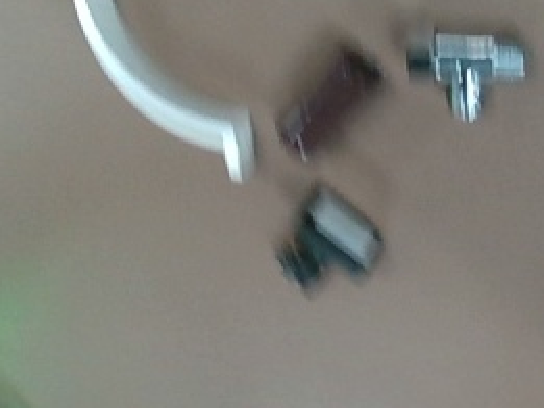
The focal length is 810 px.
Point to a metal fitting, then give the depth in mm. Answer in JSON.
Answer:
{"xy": [465, 63], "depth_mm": 395}

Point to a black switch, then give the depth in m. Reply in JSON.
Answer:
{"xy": [330, 238], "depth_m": 0.462}

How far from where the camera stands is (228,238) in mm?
525

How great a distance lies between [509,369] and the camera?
50.6cm

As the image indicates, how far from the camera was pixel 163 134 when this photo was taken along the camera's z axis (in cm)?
50.0

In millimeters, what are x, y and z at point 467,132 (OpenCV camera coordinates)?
(107, -39, 433)

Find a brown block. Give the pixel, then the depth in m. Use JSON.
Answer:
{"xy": [330, 100], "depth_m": 0.421}

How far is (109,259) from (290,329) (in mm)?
132

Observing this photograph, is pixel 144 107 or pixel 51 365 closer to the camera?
pixel 144 107

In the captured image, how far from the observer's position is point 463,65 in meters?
0.396

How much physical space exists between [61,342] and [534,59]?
1.343ft

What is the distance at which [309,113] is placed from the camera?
0.428m

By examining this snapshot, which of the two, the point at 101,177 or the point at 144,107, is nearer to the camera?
the point at 144,107

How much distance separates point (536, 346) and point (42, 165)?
33.5cm

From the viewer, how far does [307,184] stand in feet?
1.588

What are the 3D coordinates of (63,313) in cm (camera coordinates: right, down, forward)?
(-14.9, 8.1, 61.1)

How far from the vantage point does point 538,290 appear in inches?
18.42

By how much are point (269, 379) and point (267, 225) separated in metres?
0.132

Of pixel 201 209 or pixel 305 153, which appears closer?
pixel 305 153

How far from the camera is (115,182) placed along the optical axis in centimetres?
53.1
